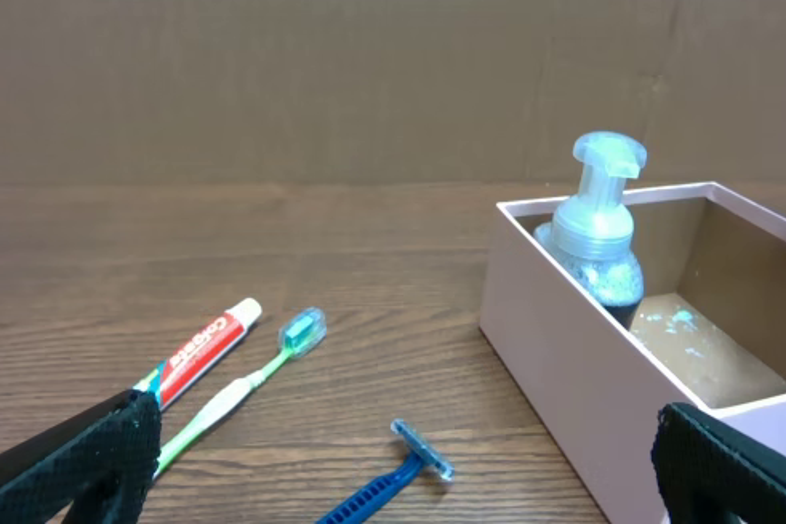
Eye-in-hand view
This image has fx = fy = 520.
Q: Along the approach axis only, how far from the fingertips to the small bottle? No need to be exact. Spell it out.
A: seven inches
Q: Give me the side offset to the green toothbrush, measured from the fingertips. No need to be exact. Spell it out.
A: three inches to the left
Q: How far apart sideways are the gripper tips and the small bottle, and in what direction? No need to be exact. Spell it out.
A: four inches to the right
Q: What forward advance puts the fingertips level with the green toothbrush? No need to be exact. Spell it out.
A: eight inches
